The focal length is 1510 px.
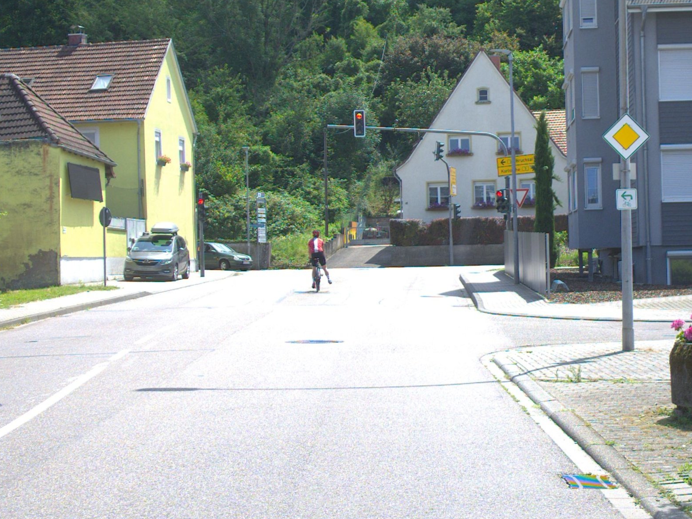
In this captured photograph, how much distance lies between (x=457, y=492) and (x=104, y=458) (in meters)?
2.79

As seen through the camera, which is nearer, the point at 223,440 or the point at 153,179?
the point at 223,440

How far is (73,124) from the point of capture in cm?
5135

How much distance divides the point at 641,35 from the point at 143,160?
2475 cm

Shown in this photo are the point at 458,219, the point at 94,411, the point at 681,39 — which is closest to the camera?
the point at 94,411

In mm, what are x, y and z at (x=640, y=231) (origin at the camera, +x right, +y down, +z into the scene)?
(8259, -789, 42306)

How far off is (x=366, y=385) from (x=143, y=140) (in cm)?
4503

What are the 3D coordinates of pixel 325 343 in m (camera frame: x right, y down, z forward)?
(-0.30, 1.20, 21.89)

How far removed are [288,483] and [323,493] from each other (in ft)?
1.54

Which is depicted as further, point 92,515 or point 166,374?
point 166,374

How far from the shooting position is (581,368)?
16.7 meters

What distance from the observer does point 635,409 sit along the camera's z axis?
12626 mm

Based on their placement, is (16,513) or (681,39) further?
(681,39)

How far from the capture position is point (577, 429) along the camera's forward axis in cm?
1148

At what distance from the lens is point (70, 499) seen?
8.80m

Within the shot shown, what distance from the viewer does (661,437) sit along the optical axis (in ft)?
35.1

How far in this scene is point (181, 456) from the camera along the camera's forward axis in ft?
34.5

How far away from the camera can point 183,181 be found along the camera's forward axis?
62.8 m

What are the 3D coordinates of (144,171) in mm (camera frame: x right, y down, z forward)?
(-7871, -3452, 59390)

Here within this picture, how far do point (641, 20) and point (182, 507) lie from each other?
34.0 metres

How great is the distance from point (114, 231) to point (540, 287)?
738 inches

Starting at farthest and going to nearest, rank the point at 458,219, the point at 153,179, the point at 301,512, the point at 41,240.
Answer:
1. the point at 458,219
2. the point at 153,179
3. the point at 41,240
4. the point at 301,512

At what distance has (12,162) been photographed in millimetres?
49085
